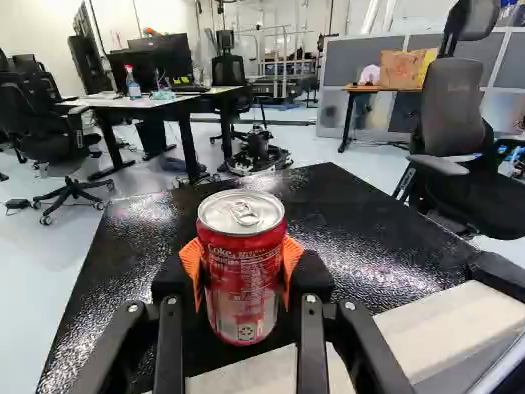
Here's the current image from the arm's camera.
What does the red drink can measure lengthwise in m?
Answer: 0.114
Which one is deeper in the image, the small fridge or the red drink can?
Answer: small fridge
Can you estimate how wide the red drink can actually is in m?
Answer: 0.050
